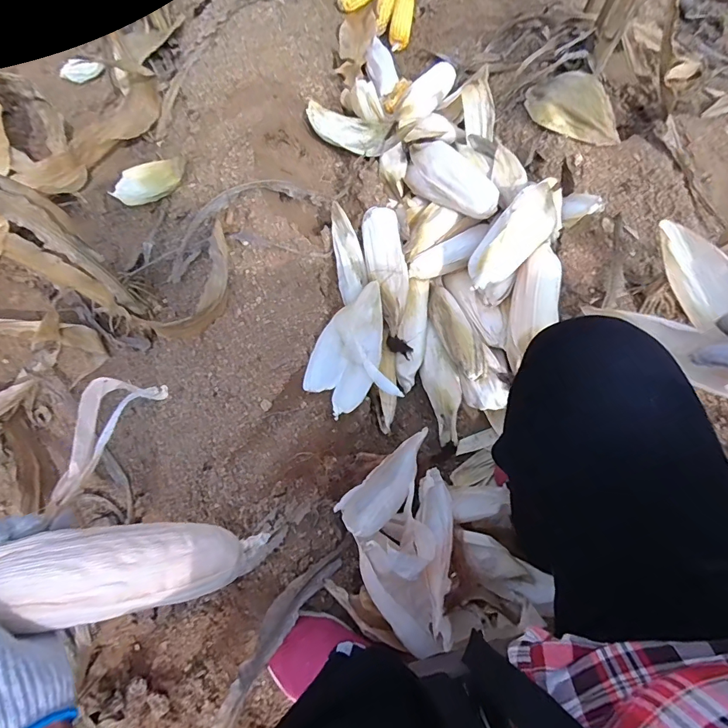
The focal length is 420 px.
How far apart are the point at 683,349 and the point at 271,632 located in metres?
0.61

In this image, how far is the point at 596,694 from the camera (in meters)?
0.30

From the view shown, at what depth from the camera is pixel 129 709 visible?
0.56 m

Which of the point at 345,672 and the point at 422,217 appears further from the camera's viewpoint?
the point at 422,217

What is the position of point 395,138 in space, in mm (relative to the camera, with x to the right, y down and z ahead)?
(62, -445, 827)

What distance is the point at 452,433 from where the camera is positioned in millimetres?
744

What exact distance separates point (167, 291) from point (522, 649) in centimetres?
74.3

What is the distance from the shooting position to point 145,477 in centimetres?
71.1

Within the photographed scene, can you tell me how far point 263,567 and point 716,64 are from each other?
134.0 cm

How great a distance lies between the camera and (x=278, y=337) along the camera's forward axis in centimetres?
66.1

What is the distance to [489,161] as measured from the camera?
775 millimetres

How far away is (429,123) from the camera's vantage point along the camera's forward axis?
0.88 m

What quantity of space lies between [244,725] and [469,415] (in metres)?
0.55

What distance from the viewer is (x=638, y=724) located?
0.698ft

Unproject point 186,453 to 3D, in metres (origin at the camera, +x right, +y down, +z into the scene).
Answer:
(-0.282, 0.143, 0.667)

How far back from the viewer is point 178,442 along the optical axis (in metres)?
0.68

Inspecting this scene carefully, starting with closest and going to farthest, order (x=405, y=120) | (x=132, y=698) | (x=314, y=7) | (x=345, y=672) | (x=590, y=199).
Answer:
(x=345, y=672) → (x=132, y=698) → (x=590, y=199) → (x=405, y=120) → (x=314, y=7)

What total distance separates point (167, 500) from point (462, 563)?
0.45 metres

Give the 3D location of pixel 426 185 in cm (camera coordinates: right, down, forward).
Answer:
(11.9, -33.8, 79.2)

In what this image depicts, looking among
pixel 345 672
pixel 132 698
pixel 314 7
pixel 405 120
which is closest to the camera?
pixel 345 672

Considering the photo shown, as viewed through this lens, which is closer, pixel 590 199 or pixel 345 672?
pixel 345 672

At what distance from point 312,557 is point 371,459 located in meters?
0.16

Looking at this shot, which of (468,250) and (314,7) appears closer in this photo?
(468,250)
